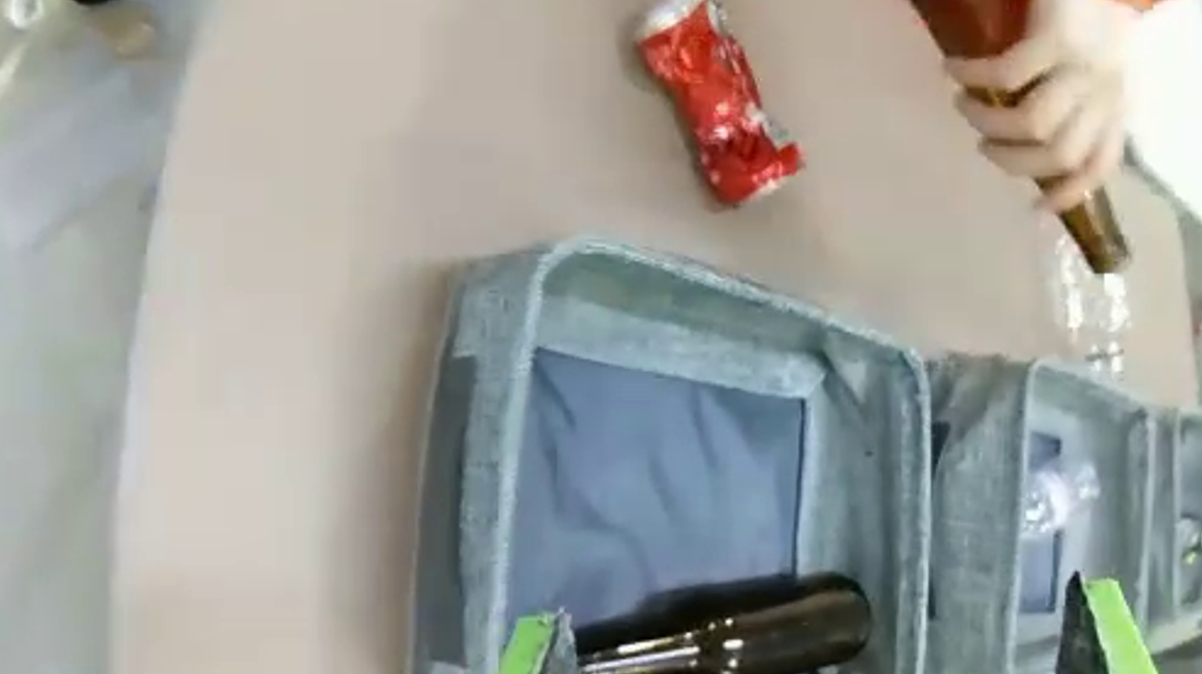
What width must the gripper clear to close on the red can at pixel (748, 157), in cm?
Approximately 4.7 cm.
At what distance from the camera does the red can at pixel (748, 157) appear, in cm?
Approximately 49.3 cm.
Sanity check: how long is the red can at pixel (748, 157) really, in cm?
Approximately 12.4 cm.
